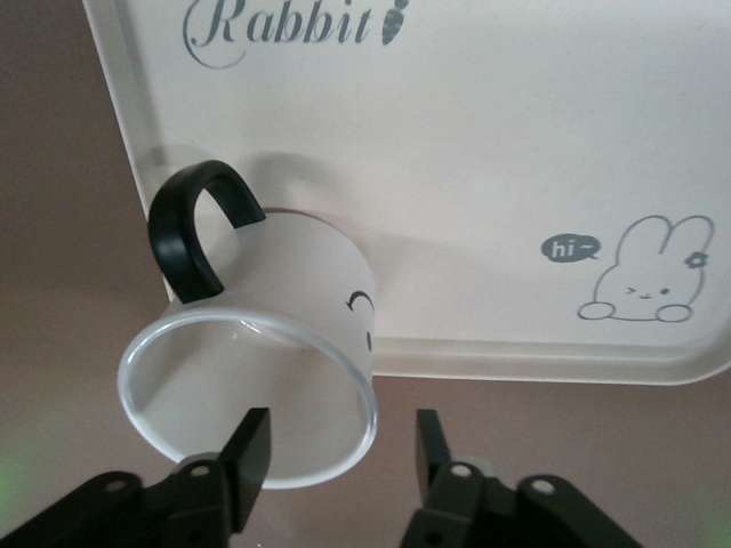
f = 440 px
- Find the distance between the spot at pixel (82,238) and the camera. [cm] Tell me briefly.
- Around 22.5 cm.
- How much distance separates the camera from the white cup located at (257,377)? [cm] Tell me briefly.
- 21.5 cm or so.
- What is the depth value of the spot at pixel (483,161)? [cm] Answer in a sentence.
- It's 19.4 cm away.
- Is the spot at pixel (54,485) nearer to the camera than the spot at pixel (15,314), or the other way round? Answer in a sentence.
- The spot at pixel (15,314) is closer.
